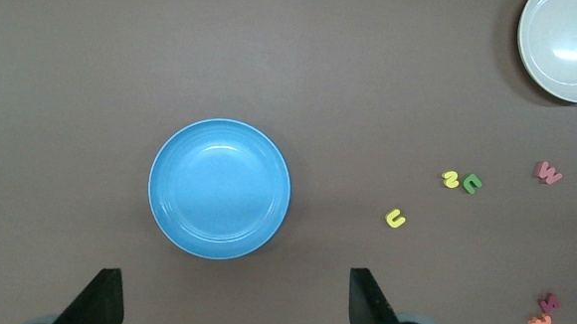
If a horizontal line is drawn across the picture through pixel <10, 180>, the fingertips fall below it.
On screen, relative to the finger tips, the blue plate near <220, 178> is higher.
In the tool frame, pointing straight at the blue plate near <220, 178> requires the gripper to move down.
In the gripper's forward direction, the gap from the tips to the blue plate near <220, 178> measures 15.3 inches.
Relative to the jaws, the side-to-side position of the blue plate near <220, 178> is 2.0 inches left.
